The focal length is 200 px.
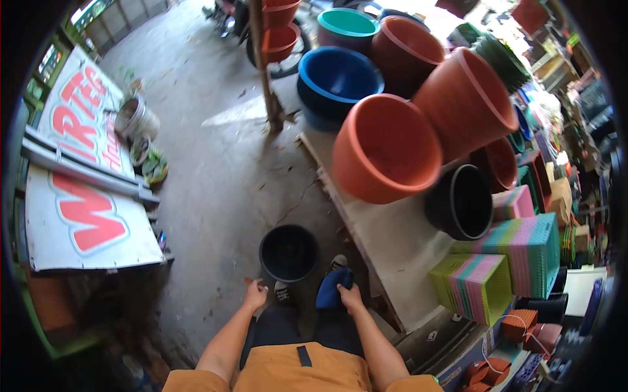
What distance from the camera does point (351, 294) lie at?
53.8cm

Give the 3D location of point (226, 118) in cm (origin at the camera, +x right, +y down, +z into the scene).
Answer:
(-67.3, -60.6, 133.1)

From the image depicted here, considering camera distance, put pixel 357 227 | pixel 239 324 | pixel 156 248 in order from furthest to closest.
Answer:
pixel 156 248, pixel 357 227, pixel 239 324

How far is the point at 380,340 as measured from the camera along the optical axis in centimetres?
40.1

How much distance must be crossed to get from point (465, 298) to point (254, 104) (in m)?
1.76

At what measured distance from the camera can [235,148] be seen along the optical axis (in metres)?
1.28

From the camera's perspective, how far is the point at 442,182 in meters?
0.67

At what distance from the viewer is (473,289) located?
1.671 feet

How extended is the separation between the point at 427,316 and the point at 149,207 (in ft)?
6.07

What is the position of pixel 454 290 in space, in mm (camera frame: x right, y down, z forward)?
(583, 386, 628)

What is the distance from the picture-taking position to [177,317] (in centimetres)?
101.1

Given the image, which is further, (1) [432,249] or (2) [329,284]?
(1) [432,249]

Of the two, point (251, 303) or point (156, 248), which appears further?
point (156, 248)

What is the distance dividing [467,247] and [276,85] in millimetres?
1216

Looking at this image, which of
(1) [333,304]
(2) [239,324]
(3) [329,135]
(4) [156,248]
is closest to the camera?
(2) [239,324]

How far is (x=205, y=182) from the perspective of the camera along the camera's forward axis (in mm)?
1239

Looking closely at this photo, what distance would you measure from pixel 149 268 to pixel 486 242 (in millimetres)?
1837

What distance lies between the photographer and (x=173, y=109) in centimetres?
130.6

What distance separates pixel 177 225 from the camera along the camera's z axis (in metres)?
1.17

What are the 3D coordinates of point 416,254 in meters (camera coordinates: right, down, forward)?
(0.473, 0.263, 0.836)

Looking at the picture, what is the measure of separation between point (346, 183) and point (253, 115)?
3.636ft

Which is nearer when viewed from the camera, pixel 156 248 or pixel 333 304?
pixel 333 304

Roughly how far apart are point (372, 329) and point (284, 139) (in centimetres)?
121.8
